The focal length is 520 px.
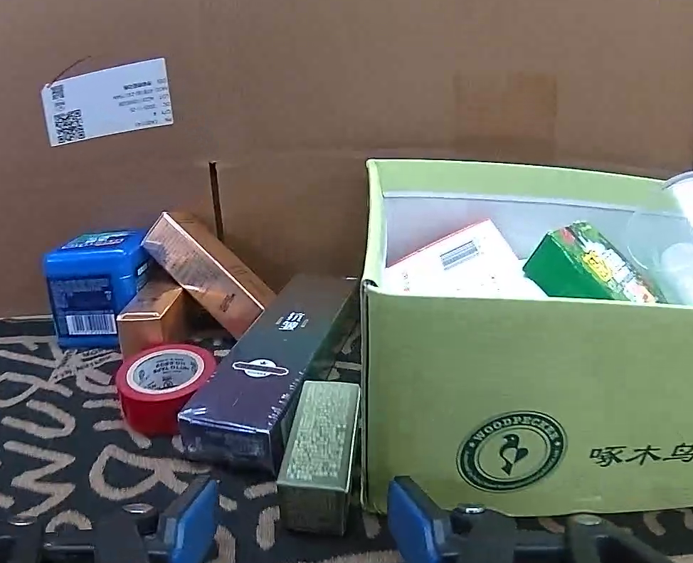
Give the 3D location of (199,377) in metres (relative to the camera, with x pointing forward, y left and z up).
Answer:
(0.218, 0.063, -0.040)

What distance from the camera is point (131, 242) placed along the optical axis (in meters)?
0.278

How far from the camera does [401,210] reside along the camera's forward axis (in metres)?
0.284

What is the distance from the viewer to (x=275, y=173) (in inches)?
11.99

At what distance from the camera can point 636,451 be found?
0.502ft

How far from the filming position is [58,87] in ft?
0.877

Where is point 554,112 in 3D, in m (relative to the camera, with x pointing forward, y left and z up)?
(0.302, -0.130, 0.108)

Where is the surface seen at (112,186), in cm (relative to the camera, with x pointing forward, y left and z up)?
(29.6, 14.0, 6.2)

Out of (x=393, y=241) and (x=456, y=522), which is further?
(x=393, y=241)

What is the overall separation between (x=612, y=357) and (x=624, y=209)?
17.0 cm

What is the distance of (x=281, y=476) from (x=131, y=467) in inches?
2.85

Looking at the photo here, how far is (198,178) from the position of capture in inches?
11.86

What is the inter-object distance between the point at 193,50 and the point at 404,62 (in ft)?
0.385

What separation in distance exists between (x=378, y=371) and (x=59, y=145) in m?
0.252

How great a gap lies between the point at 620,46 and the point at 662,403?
24.9cm

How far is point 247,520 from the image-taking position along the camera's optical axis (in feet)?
0.553

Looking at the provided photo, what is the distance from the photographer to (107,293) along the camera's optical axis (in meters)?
0.265

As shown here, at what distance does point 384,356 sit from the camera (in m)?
0.143

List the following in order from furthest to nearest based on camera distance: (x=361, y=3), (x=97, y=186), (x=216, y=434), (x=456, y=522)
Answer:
(x=97, y=186) → (x=361, y=3) → (x=216, y=434) → (x=456, y=522)

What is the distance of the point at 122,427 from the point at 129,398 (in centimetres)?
1.9

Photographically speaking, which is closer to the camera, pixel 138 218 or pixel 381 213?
pixel 381 213

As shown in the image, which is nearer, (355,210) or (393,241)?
(393,241)

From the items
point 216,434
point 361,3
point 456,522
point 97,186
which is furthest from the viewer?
point 97,186
